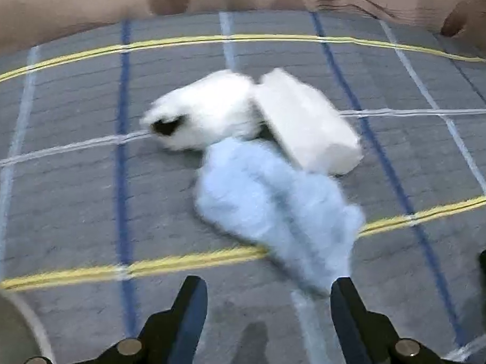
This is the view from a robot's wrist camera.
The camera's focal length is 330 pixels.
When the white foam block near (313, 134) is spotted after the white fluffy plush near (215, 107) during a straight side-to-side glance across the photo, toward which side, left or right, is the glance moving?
right
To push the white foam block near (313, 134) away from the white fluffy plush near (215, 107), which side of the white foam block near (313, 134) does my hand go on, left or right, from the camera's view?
left
